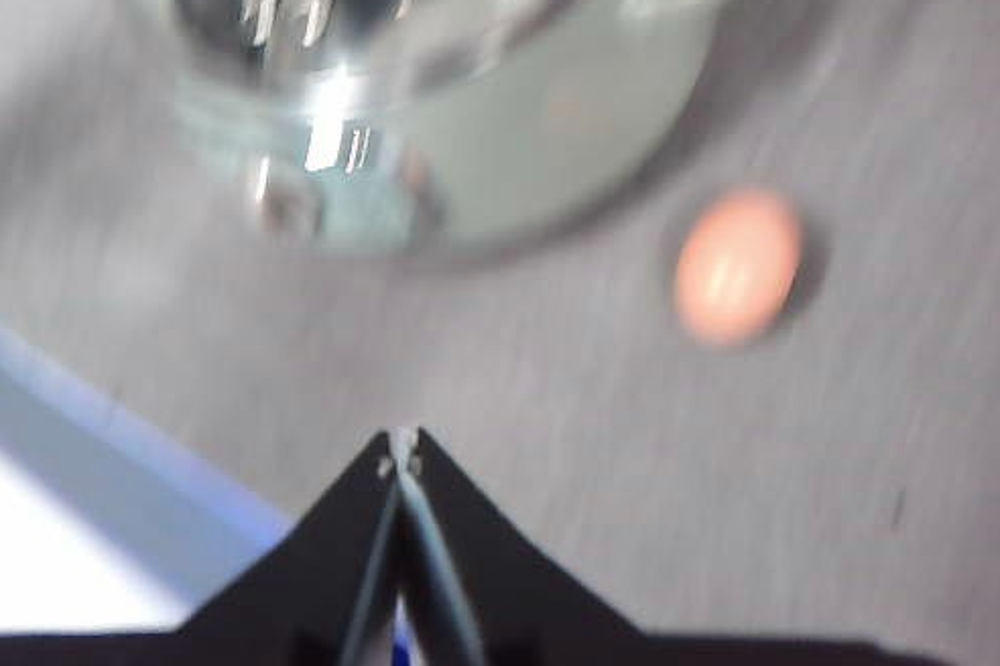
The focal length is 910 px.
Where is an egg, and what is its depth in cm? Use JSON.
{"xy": [738, 264], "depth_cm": 34.8}
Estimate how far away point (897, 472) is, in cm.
33.3
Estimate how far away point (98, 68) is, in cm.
59.1
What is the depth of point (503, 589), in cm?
8.7
